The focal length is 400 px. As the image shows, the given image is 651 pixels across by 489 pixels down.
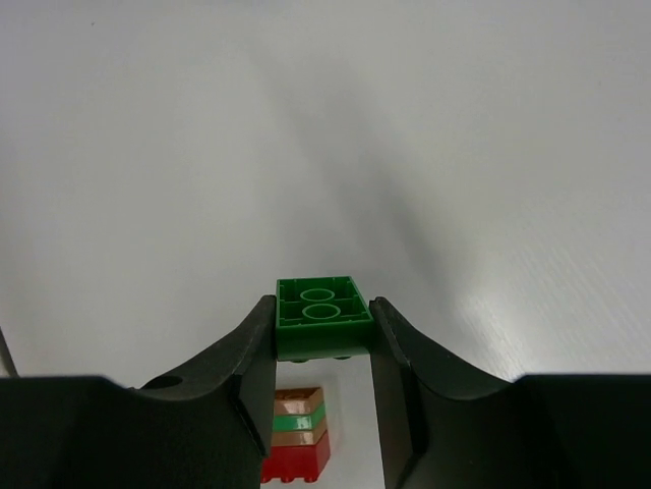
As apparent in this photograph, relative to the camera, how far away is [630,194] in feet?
0.798

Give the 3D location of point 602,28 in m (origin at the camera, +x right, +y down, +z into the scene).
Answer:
(0.174, -0.142, 0.255)

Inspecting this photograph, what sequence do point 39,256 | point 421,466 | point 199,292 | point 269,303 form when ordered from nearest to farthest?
point 421,466, point 269,303, point 199,292, point 39,256

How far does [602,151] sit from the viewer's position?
0.816ft

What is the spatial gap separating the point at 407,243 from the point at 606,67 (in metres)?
0.168

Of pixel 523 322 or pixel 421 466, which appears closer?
pixel 421 466

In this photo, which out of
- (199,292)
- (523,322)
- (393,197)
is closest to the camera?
(523,322)

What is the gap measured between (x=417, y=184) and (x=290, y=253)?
4.01 inches

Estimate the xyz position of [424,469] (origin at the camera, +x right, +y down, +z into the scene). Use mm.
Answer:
(16, 39, 70)

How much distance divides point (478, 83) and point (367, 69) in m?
0.078

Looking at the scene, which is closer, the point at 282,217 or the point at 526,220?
the point at 526,220

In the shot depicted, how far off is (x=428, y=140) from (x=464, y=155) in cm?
2.6

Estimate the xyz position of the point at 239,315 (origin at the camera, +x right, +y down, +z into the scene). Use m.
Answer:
(-0.069, 0.049, 0.297)

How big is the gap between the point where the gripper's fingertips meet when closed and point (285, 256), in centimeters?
14.8

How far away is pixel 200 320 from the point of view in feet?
0.996

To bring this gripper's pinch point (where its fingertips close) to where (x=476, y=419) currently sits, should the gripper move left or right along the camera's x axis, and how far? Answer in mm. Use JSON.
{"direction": "right", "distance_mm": 20}

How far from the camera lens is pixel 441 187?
0.270 metres

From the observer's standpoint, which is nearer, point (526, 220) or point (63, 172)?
point (526, 220)

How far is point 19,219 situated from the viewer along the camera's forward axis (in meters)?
0.355

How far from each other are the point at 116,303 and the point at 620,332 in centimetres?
35.9

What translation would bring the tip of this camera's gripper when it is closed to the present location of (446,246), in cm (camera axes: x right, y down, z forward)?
(7.8, -2.4, 11.7)

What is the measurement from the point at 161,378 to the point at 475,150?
246mm

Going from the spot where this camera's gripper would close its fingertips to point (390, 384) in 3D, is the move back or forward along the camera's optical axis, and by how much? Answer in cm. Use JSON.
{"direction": "back", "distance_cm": 4.9}

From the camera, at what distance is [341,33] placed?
0.975 ft

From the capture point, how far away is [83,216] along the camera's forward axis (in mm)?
338

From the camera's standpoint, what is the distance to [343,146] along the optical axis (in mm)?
289

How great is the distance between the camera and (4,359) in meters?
0.344
